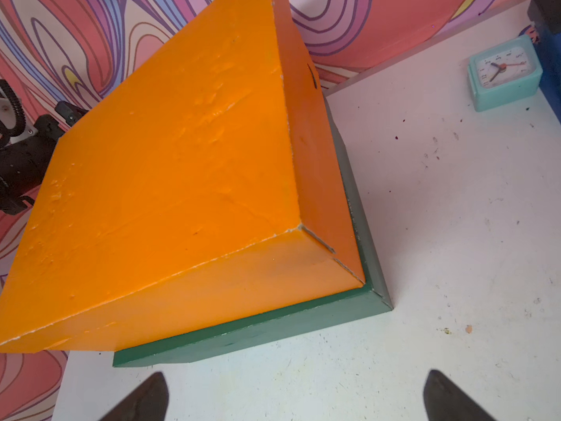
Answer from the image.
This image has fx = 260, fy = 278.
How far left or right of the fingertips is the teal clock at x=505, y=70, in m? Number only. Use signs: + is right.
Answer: 0.247
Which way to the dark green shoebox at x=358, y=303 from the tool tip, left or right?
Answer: right
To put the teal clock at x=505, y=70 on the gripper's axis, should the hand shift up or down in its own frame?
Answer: up
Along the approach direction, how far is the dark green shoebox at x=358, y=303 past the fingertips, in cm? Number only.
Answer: 13.0
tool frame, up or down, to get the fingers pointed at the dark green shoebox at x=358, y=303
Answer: down
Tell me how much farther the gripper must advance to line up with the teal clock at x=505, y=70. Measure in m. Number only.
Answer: 0.306
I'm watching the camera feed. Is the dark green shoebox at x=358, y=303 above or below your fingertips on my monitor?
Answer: above
